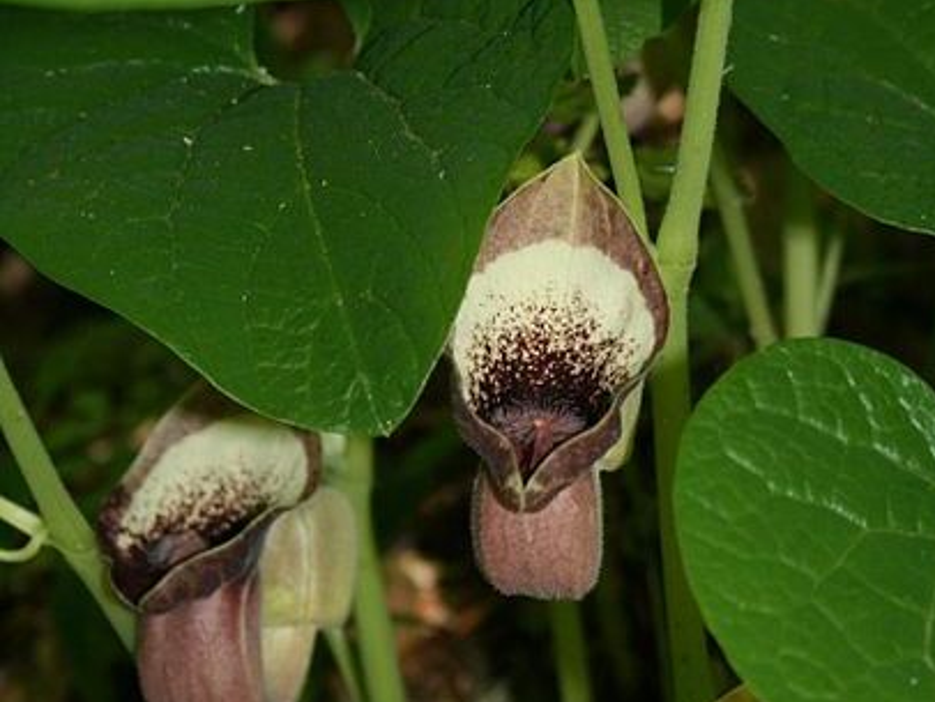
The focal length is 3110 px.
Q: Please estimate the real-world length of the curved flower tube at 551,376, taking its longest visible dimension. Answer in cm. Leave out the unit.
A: 4.3
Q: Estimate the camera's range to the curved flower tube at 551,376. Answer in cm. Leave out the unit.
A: 30.3
